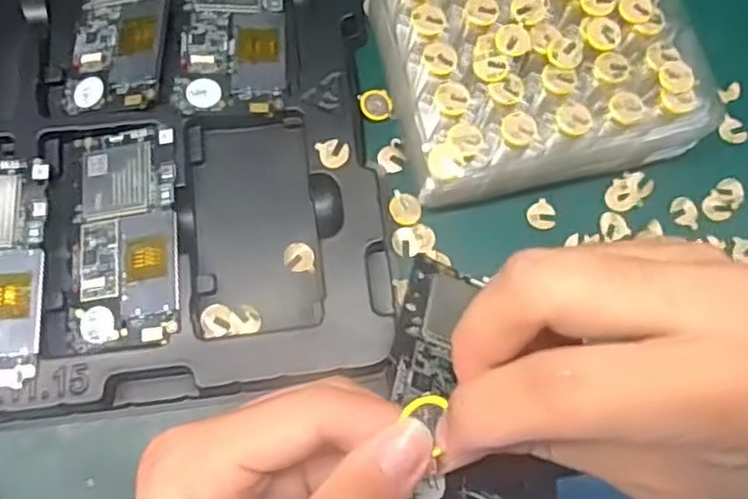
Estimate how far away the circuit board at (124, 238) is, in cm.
38.8
